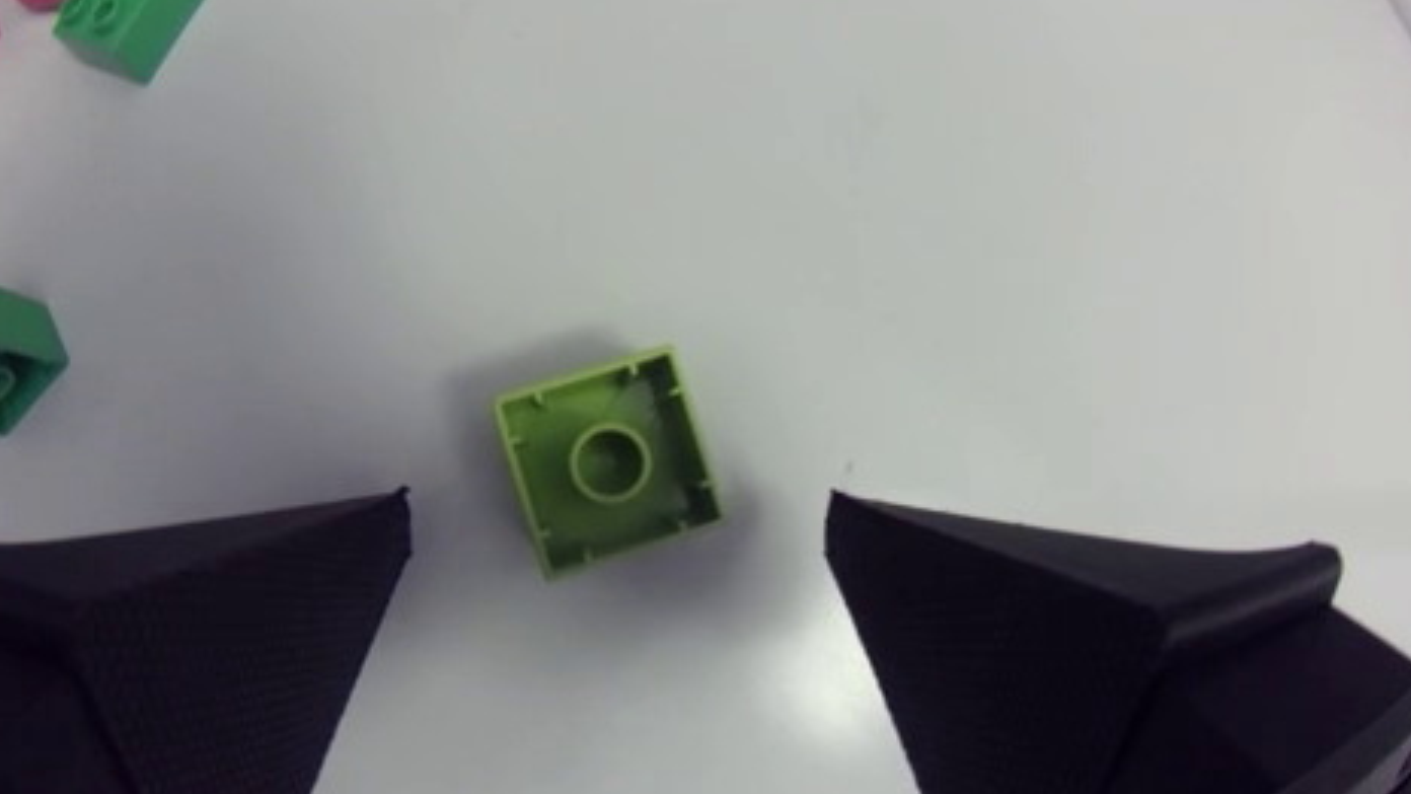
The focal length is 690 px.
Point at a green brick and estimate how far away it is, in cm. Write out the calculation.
Location: (597, 427)
Endpoints: (519, 488), (699, 432)
Size in pixels = sqrt((699 - 519)^2 + (488 - 432)^2) = 189 px
True size ≈ 3.4 cm
Depth = focal length * true size / size in pixels = 690 * 3.4 / 189 = 12.4 cm
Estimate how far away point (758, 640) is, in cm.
12.7
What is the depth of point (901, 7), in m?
0.16
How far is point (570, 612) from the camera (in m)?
0.13
